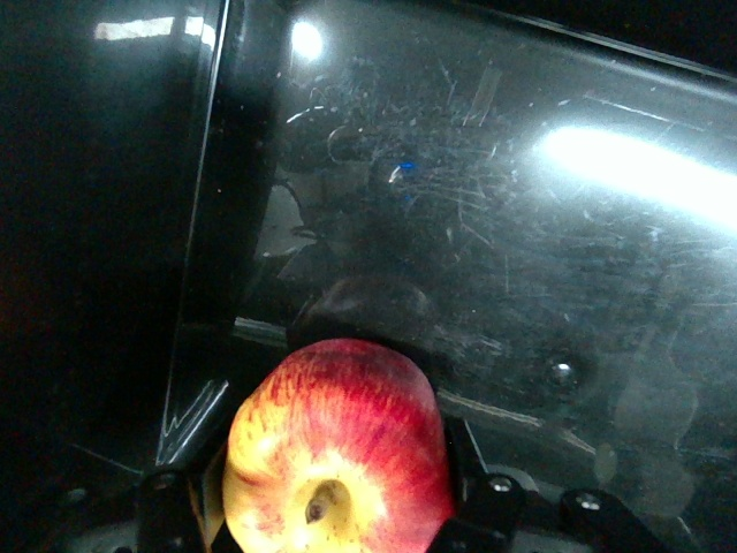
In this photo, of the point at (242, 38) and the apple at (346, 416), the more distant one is the point at (242, 38).
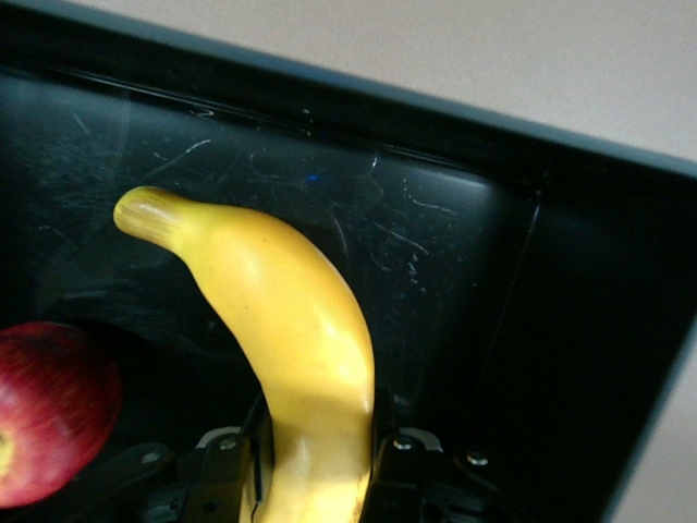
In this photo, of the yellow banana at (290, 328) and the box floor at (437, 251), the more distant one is the box floor.
